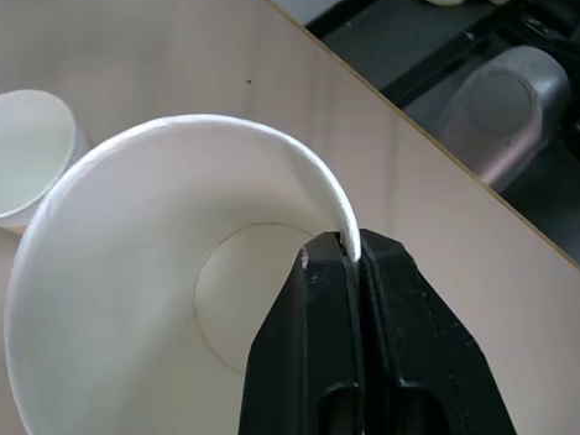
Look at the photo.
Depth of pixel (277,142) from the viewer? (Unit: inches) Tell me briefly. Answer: Seen from the camera, pixel (277,142) lies at a depth of 3in.
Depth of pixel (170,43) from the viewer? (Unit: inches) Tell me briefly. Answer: Seen from the camera, pixel (170,43) lies at a depth of 14in.
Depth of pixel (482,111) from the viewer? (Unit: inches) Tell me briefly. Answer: Seen from the camera, pixel (482,111) lies at a depth of 17in.
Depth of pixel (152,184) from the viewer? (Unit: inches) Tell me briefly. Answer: Seen from the camera, pixel (152,184) lies at a depth of 4in.
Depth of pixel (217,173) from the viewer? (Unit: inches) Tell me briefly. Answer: Seen from the camera, pixel (217,173) lies at a depth of 5in.
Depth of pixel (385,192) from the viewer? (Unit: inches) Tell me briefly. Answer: Seen from the camera, pixel (385,192) lies at a depth of 11in.
